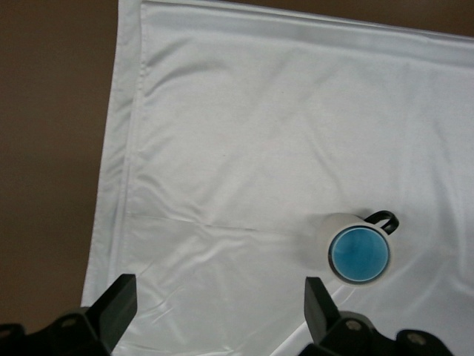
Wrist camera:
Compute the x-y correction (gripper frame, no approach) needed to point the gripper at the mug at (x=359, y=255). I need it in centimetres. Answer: Aligning the claw with the mug at (x=359, y=255) in the end effector's frame takes 18.9 centimeters right and 7.1 centimeters down.
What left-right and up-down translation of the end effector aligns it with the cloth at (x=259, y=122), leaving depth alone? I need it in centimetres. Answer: The alignment correction needed for the cloth at (x=259, y=122) in the gripper frame is 4.3 centimeters right and 13.2 centimeters up.
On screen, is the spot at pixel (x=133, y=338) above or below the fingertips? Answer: The spot at pixel (x=133, y=338) appears below the fingertips in the photo.
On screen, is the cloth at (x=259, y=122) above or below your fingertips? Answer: The cloth at (x=259, y=122) appears above the fingertips in the frame.
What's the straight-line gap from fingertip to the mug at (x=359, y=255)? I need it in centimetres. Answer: Measured at the fingertips, my distance to the mug at (x=359, y=255) is 32.7 centimeters.
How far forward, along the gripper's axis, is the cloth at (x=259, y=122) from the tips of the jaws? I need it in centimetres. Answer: Depth-wise, along the approach, the cloth at (x=259, y=122) lies in front of the fingers by 32.3 centimeters.
